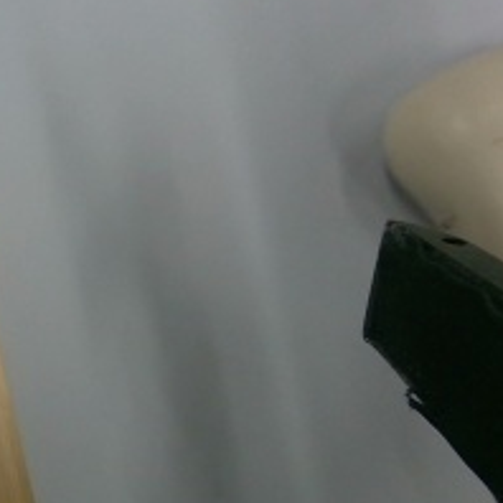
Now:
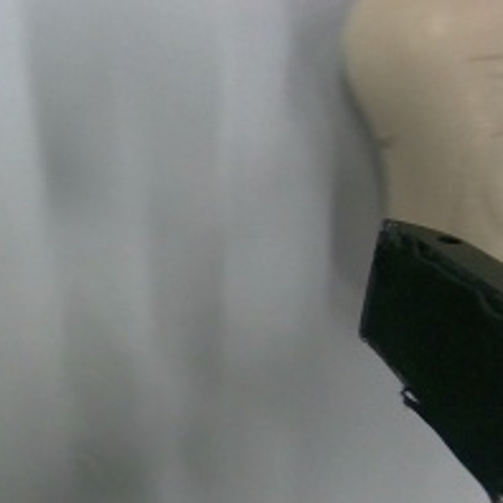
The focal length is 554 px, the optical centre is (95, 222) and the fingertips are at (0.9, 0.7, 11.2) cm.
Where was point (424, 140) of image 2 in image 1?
[484, 215]
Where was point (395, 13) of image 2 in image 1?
[421, 120]
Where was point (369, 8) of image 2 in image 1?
[398, 121]
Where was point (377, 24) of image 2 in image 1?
[408, 130]
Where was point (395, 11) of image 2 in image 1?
[420, 119]
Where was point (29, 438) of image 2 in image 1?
out of view
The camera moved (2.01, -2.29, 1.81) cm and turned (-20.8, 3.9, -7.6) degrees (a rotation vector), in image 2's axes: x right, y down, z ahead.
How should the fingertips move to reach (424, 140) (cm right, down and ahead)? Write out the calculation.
Same point in image 1: (484, 215)
Lens distortion: small
With the camera's turn undone = (484, 215) rotated by (20.8, -3.9, 7.6) degrees = (460, 61)
Disparity in y = 61 − 140 = -79 px
Pixels from centre = 61 − 222 = -161 px
Depth = (focal length × move down − pixels from centre × move ahead) ÷ disparity = (554 × (-2.29) − (-161) × 1.81) ÷ (-79) = (-1268.66 − (-291.41)) ÷ (-79) = -977.25 ÷ (-79) = 12.4 cm
Right of the camera = (x − centre x) × depth ÷ focal length = (424 − 95) × 12.4 ÷ 554 = 7.4 cm
Down from the camera = (y − centre y) × depth ÷ focal length = (140 − 222) × 12.4 ÷ 554 = -1.8 cm
From the fingertips = (right, down, depth) − fingertips = (7.4, -1.8, 12.4) − (0.9, 0.7, 11.2) = (6.5, -2.5, 1.2) cm
Would the fingertips close on that exact spot? no
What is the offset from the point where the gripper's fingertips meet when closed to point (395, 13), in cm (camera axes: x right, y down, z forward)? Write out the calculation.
Same point in image 1: (421, 120)
Lens distortion: small
With the camera's turn undone = (421, 120) rotated by (20.8, -3.9, 7.6) degrees = (435, -55)
Disparity in y = -55 − 13 = -68 px
Pixels from centre = -55 − 222 = -277 px
Depth = (focal length × move down − pixels from centre × move ahead) ÷ disparity = (554 × (-2.29) − (-277) × 1.81) ÷ (-68) = (-1268.66 − (-501.37)) ÷ (-68) = -767.29 ÷ (-68) = 11.3 cm
Right of the camera = (x − centre x) × depth ÷ focal length = (395 − 95) × 11.3 ÷ 554 = 6.1 cm
Down from the camera = (y − centre y) × depth ÷ focal length = (13 − 222) × 11.3 ÷ 554 = -4.3 cm
From the fingertips = (right, down, depth) − fingertips = (6.1, -4.3, 11.3) − (0.9, 0.7, 11.2) = (5.2, -5.0, 0.1) cm
Would the fingertips close on that exact spot? no
